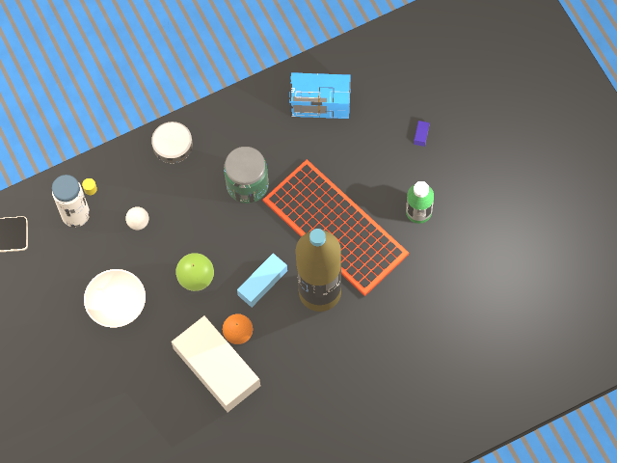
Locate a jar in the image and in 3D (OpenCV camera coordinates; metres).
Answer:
[246, 175], at (-0.128, -0.116, 3.625)

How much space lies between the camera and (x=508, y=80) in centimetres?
381.1

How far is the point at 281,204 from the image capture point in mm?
3697

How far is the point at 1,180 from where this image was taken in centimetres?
448.6

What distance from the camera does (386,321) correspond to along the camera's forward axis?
3.615m

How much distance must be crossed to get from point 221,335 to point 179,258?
0.213 metres

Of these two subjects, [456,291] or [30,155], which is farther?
[30,155]

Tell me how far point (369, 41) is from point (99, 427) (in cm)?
102.5

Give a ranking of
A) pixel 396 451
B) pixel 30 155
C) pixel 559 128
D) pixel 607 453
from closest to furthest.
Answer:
1. pixel 396 451
2. pixel 559 128
3. pixel 607 453
4. pixel 30 155

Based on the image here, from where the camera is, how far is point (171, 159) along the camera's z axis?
12.247 feet

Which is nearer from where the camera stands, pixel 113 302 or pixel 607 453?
pixel 113 302

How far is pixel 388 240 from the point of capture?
3662mm

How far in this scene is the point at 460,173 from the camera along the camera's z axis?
12.249 feet

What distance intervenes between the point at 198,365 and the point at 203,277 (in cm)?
18.3

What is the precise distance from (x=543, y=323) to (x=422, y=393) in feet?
0.947

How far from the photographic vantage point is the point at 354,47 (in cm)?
384.9

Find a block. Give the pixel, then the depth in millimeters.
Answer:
(421, 133), 3742 millimeters

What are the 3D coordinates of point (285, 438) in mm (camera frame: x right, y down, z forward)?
(-45, 413, 3529)

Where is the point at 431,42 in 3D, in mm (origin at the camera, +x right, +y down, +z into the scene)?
(268, -411, 3849)
